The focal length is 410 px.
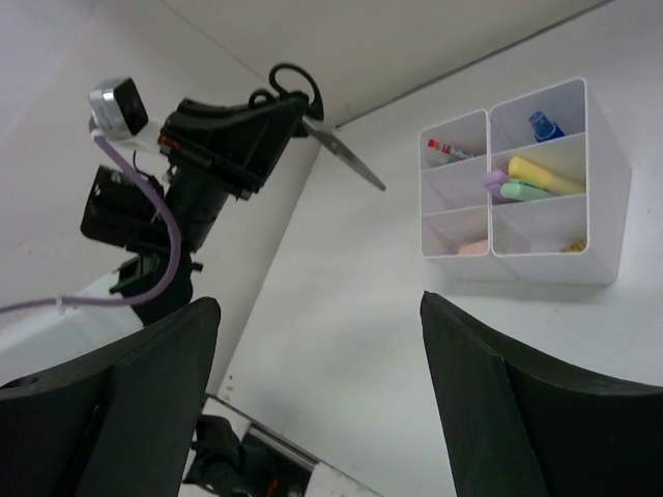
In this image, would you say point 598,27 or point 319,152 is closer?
point 598,27

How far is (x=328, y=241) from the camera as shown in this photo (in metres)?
0.812

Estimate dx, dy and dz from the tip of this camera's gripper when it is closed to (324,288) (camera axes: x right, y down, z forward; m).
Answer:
(-0.011, 0.048, 0.599)

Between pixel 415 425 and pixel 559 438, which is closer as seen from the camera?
pixel 559 438

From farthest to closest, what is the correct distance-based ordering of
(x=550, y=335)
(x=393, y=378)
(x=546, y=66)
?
(x=546, y=66) > (x=393, y=378) > (x=550, y=335)

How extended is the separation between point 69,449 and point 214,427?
1.816 feet

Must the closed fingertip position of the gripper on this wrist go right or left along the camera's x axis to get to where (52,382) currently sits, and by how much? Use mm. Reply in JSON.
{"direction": "left", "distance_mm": 45}

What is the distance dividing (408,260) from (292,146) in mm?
573

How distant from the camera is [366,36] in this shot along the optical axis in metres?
0.793

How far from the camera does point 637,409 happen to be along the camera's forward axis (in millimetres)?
44

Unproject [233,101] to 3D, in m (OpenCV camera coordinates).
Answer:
(-0.238, -0.356, 0.971)

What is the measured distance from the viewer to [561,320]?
40.9 centimetres

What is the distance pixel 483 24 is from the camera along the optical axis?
2.246 ft

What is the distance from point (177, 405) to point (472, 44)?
0.795 metres

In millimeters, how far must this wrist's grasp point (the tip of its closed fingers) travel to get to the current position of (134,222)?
302

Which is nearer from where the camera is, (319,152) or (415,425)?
(415,425)

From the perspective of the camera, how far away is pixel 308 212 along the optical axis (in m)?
0.938

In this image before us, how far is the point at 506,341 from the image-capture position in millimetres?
97

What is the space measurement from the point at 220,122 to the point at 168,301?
0.614 feet

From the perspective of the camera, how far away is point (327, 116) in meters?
1.071

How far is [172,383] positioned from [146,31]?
98.0 cm

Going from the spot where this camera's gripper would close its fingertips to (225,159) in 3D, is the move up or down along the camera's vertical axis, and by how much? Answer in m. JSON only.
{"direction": "up", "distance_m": 0.100}

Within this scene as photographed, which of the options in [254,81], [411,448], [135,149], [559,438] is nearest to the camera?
[559,438]

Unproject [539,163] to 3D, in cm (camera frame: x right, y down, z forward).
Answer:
(20.6, -8.9, 40.7)

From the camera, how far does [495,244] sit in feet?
1.392

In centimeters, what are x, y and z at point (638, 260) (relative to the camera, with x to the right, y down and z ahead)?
(28.8, 0.8, 38.2)

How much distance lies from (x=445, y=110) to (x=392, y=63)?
188 mm
